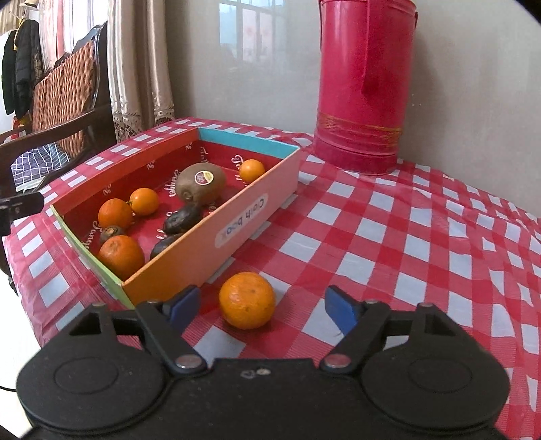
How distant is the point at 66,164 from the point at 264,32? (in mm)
I get 743 millimetres.
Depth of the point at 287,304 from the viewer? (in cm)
Estimated at 18.6 centimetres.
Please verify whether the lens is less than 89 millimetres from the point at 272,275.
No.
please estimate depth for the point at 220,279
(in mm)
It's 205 millimetres away.
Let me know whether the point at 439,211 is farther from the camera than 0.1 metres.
Yes.
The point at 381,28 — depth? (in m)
I'd estimate 0.209 metres.
